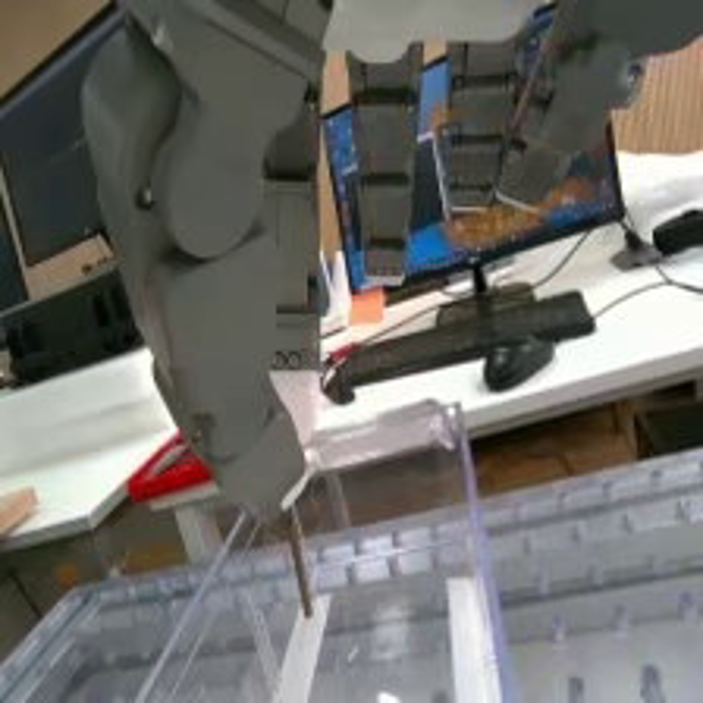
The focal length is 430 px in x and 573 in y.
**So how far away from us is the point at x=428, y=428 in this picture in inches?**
It's roughly 9.3 inches from the lens.

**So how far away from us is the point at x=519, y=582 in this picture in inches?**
It's roughly 8.2 inches from the lens.

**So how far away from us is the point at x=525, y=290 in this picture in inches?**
It's roughly 35.0 inches from the lens.

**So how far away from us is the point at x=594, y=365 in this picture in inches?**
It's roughly 21.1 inches from the lens.

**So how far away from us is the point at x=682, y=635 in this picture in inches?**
It's roughly 6.3 inches from the lens.

